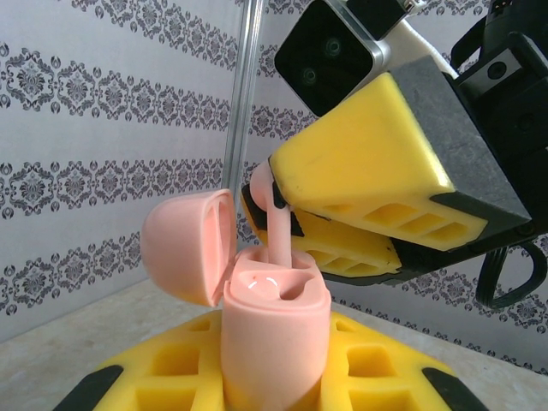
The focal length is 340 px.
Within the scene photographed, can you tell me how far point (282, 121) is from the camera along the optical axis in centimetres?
77.2

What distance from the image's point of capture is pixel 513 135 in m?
0.110

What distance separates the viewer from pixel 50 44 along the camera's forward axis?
0.414 meters

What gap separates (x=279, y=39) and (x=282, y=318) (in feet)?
2.612

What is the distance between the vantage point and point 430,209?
82 millimetres

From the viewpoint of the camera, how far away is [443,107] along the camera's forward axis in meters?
0.091

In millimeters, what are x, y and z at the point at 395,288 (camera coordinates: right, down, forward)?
(270, 172, 714)

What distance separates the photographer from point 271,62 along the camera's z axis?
2.505ft

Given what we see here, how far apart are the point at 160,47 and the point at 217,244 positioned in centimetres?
58.7

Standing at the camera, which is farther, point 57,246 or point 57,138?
point 57,246

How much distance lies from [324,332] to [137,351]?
3.8 centimetres

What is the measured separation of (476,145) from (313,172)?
0.048 meters

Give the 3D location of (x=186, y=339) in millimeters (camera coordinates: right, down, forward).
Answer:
(-18, 29, 73)

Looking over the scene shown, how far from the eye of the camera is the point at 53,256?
0.480 meters

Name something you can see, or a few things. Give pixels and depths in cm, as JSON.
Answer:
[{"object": "pink charging case", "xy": [276, 335], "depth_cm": 5.7}]

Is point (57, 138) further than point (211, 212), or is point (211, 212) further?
point (57, 138)

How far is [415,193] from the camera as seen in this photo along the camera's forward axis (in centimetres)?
7.6

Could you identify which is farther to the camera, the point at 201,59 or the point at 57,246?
the point at 201,59
